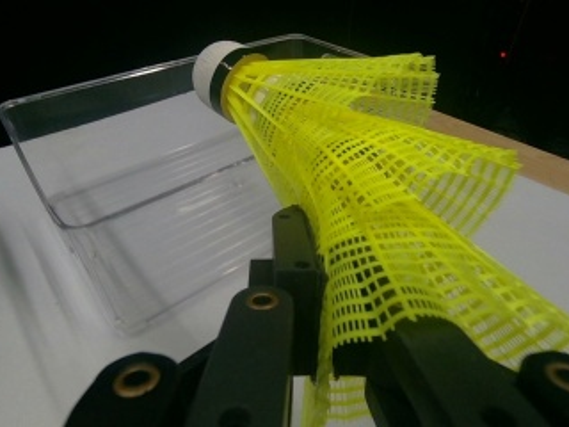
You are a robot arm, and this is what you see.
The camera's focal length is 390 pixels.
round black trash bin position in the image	No round black trash bin in view
